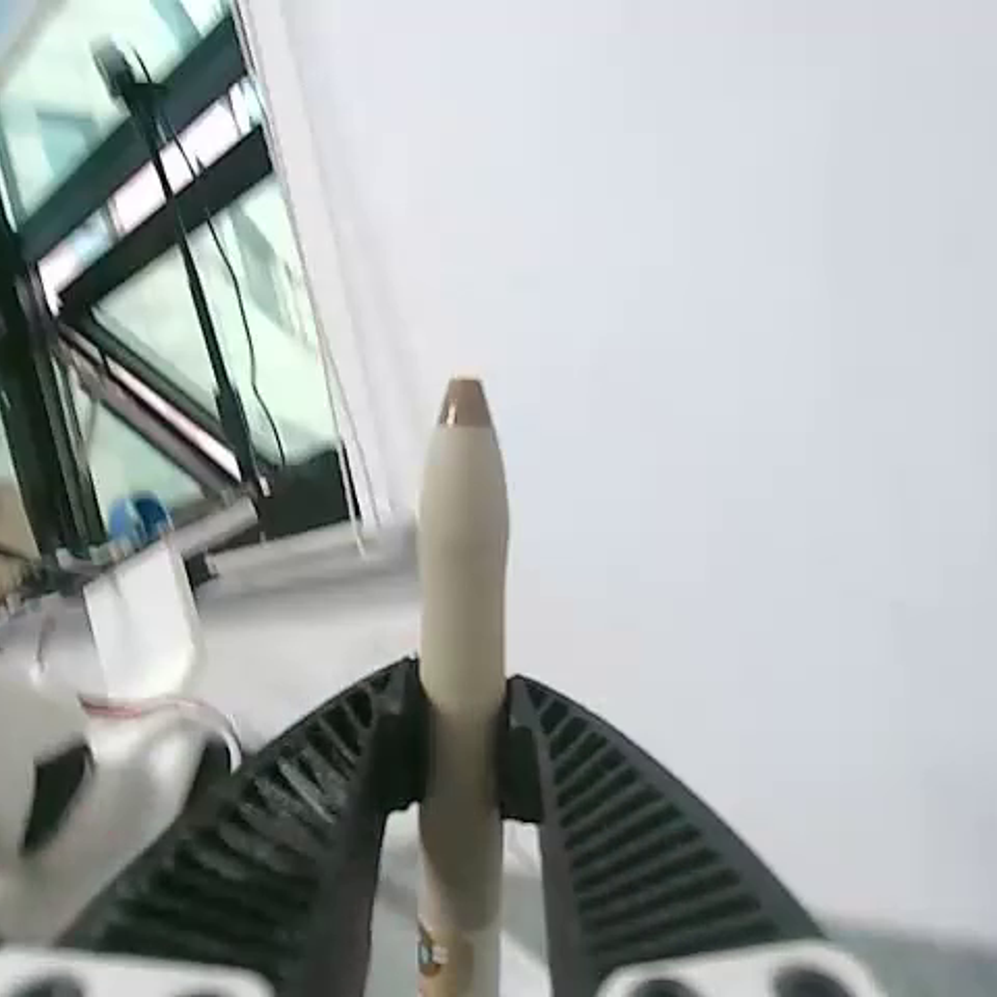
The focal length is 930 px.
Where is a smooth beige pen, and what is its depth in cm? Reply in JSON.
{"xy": [462, 520], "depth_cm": 11.5}
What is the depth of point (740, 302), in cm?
49.5
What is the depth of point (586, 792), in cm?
10.1
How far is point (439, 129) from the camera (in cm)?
60.4
